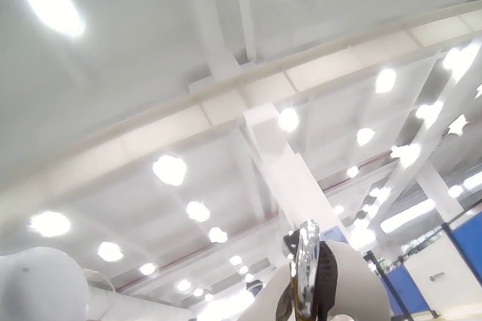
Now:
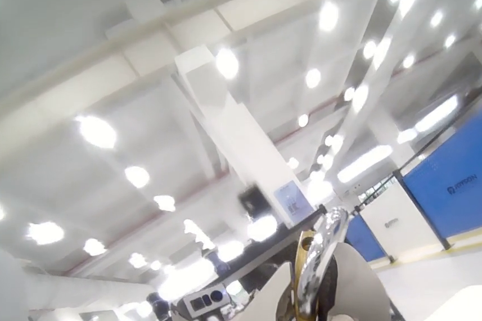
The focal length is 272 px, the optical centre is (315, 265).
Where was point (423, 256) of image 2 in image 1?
[471, 315]
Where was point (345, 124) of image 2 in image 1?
[392, 178]
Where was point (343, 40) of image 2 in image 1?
[397, 101]
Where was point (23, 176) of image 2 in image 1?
[99, 199]
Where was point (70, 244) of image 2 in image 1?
[126, 264]
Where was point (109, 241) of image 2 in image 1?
[162, 265]
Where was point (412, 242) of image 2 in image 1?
[459, 299]
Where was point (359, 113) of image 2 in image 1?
[408, 168]
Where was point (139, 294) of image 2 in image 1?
[179, 318]
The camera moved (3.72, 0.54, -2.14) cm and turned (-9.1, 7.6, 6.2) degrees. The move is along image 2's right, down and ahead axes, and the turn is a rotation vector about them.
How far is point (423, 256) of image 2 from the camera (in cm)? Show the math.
Match in image 1: (471, 315)
Lens distortion: small
Without the rotation = (471, 315) rotated by (9.1, -7.6, -6.2) degrees = (427, 256)
Shift in x = 427 − 423 = 4 px, too small to triangulate
Estimated depth ≈ 353.0 cm
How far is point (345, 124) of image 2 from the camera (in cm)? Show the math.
Match in image 1: (392, 178)
Lens distortion: small
Without the rotation = (392, 178) rotated by (9.1, -7.6, -6.2) degrees = (346, 124)
Shift in x = 346 − 345 = 1 px, too small to triangulate
Estimated depth ≈ 690.0 cm
